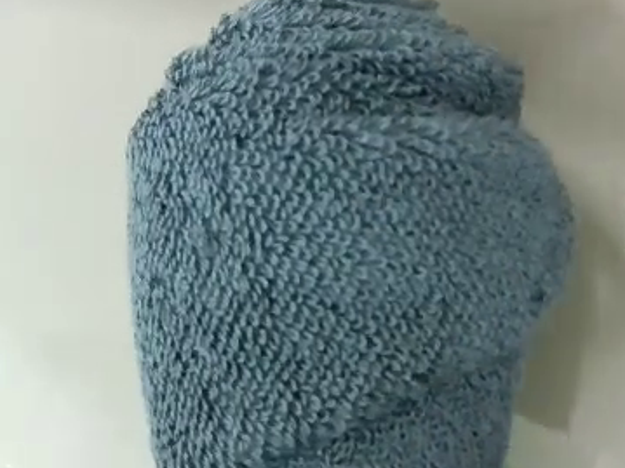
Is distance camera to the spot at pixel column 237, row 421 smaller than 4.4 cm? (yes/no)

No

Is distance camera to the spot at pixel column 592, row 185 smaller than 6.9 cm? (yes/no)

No

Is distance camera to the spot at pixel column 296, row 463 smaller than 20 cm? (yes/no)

Yes

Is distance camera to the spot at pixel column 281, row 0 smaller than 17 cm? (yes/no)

Yes

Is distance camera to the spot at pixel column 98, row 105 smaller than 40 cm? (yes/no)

Yes

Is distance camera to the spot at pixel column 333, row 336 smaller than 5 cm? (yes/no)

No

